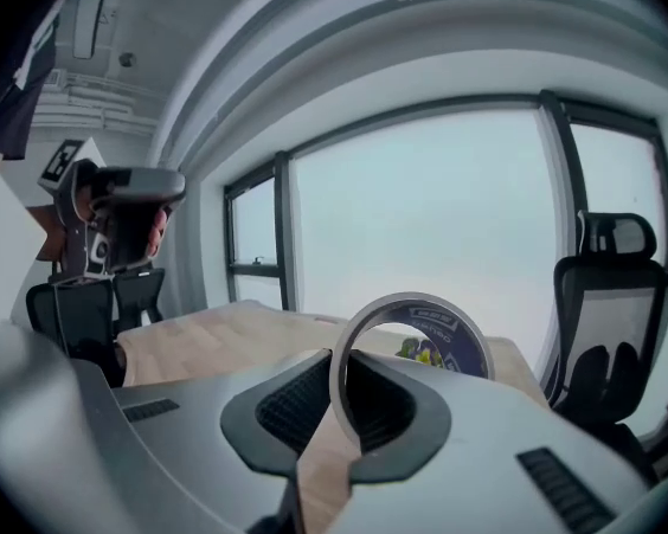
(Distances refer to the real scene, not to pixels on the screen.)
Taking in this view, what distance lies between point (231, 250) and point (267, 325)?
1274mm

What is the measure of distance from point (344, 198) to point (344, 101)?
0.519 metres

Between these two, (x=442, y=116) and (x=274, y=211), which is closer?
(x=442, y=116)

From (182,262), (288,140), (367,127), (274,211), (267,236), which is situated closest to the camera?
(367,127)

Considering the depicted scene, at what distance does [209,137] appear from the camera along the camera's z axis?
107.1 centimetres

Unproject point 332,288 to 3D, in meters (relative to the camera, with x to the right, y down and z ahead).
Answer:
(-0.012, 0.136, 1.129)

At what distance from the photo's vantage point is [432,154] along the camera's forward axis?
709 mm

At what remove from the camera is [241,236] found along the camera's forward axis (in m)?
1.610

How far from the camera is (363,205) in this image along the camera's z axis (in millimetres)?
948

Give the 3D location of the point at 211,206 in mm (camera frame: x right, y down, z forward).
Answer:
(-1183, -563, 1495)

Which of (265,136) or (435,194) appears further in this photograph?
(265,136)

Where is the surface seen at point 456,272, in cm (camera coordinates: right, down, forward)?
(57.5, 3.3, 73.5)

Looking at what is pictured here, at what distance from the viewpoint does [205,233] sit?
1467mm

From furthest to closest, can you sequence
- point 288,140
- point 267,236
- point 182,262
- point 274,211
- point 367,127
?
point 182,262 → point 267,236 → point 274,211 → point 288,140 → point 367,127

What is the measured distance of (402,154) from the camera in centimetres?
79.0

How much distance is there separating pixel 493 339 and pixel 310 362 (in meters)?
0.604

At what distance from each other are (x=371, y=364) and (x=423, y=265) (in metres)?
0.847

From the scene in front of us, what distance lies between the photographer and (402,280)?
88.3 centimetres

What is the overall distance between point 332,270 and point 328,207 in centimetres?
39.1

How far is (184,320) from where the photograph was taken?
0.709 m

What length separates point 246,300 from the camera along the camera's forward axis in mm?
1074

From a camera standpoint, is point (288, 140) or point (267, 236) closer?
point (288, 140)

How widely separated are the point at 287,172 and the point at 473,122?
116.2cm
